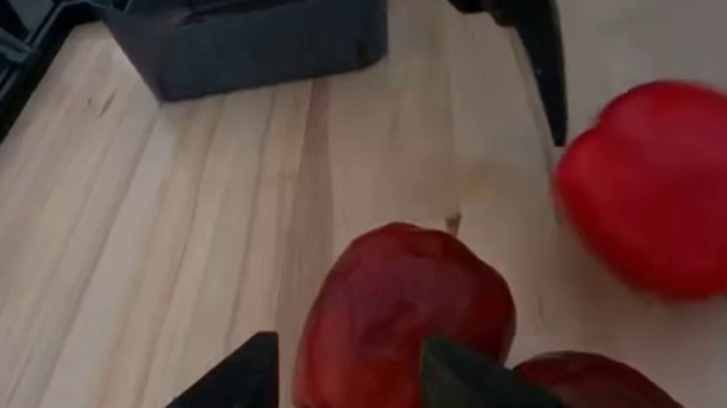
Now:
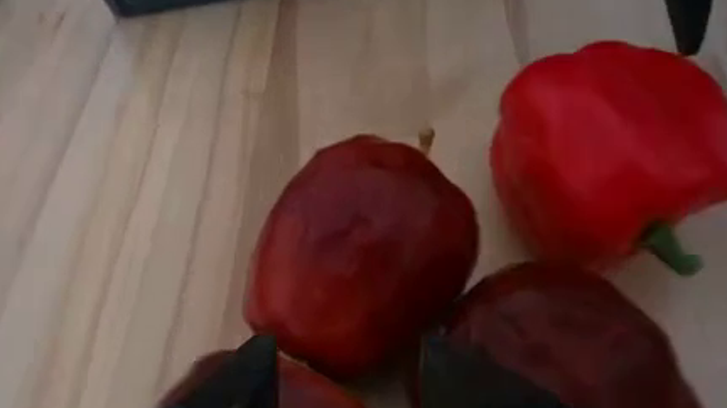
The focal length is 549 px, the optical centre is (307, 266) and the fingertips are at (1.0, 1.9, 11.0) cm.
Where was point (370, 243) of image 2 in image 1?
[414, 329]
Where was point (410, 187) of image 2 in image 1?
[448, 274]
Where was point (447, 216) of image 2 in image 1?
[484, 298]
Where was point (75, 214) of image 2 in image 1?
[119, 290]
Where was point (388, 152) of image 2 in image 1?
[425, 240]
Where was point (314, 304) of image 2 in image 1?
[364, 390]
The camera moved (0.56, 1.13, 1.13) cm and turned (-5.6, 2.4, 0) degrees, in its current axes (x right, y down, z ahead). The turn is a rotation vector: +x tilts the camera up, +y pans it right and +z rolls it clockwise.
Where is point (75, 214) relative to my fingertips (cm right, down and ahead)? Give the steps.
In image 1: (119, 290)
Lens distortion: small
Corrected for the turn = (119, 290) rotated by (5.6, -2.4, 0) degrees = (93, 236)
Shift in y = 236 − 214 = 22 px
Pixels from centre = 236 − 266 = -30 px
Depth = (focal length × move down − pixels from centre × move ahead) ÷ shift = (549 × 1.13 − (-30) × 1.13) ÷ 22 = (620.37 − (-33.9)) ÷ 22 = 654.27 ÷ 22 = 29.7 cm
Right of the camera = (x − centre x) × depth ÷ focal length = (75 − 307) × 29.7 ÷ 549 = -12.6 cm
Down from the camera = (y − centre y) × depth ÷ focal length = (214 − 266) × 29.7 ÷ 549 = -2.8 cm
From the fingertips = (right, down, depth) − fingertips = (-12.6, -2.8, 29.7) − (1.0, 1.9, 11.0) = (-13.6, -4.7, 18.7) cm
Would the fingertips close on that exact spot? no
